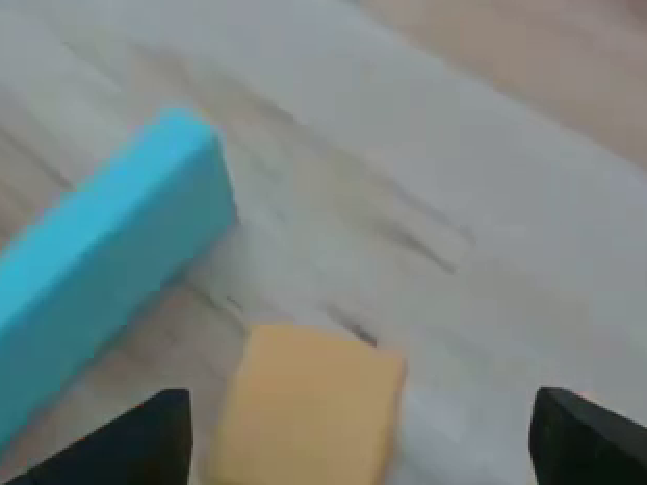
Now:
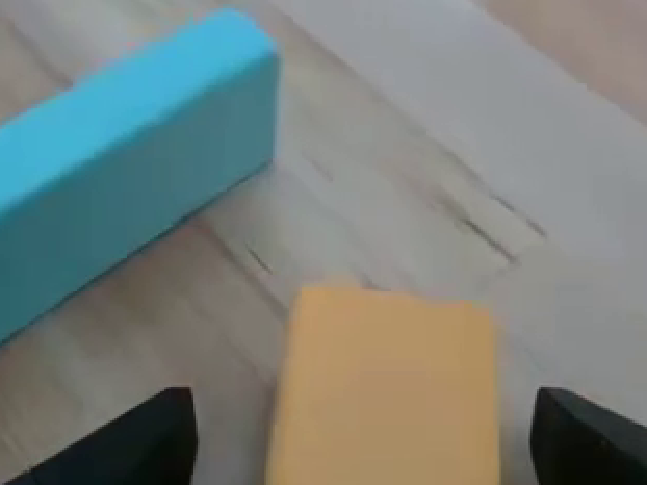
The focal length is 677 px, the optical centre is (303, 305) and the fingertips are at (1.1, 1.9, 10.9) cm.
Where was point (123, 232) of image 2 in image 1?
[118, 305]
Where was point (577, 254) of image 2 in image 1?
[505, 253]
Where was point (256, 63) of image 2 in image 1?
[195, 155]
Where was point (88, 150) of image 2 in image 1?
[72, 256]
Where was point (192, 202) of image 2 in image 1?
[170, 269]
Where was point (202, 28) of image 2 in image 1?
[153, 135]
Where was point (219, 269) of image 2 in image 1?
[205, 317]
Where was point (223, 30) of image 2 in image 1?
[167, 131]
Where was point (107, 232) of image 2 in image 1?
[108, 308]
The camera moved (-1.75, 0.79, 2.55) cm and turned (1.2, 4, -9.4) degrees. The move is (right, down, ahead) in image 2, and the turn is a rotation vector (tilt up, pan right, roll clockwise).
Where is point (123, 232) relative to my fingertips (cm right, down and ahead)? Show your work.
Same point in image 1: (118, 305)
Lens distortion: small
Without the rotation = (118, 305) rotated by (-1.2, -4, 9.4) degrees = (68, 284)
Parallax in x = 68 - 123 = -55 px
Pixels from centre = 68 - 303 = -235 px
Depth = (focal length * move right - pixels from centre * move ahead) / parallax = (677 * (-1.75) - (-235) * 2.55) / (-55) = (-1184.75 - (-599.25)) / (-55) = -585.5 / (-55) = 10.6 cm
Right of the camera = (x - centre x) * depth / focal length = (123 - 303) * 10.6 / 677 = -2.8 cm
Down from the camera = (y - centre y) * depth / focal length = (232 - 305) * 10.6 / 677 = -1.1 cm
Offset = (right, down, depth) - fingertips = (-2.8, -1.1, 10.6) - (1.1, 1.9, 10.9) = (-3.9, -3.0, -0.3) cm
Between the fingers? no
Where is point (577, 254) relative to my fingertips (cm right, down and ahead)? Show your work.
Same point in image 1: (505, 253)
Lens distortion: small
Without the rotation = (505, 253) rotated by (-1.2, -4, 9.4) degrees = (459, 297)
Parallax in x = 459 - 577 = -118 px
Pixels from centre = 459 - 303 = 156 px
Depth = (focal length * move right - pixels from centre * move ahead) / parallax = (677 * (-1.75) - 156 * 2.55) / (-118) = (-1184.75 - 397.8) / (-118) = -1582.55 / (-118) = 13.4 cm
Right of the camera = (x - centre x) * depth / focal length = (577 - 303) * 13.4 / 677 = 5.4 cm
Down from the camera = (y - centre y) * depth / focal length = (254 - 305) * 13.4 / 677 = -1.0 cm
Offset = (right, down, depth) - fingertips = (5.4, -1.0, 13.4) - (1.1, 1.9, 10.9) = (4.3, -2.9, 2.5) cm
Between the fingers? no
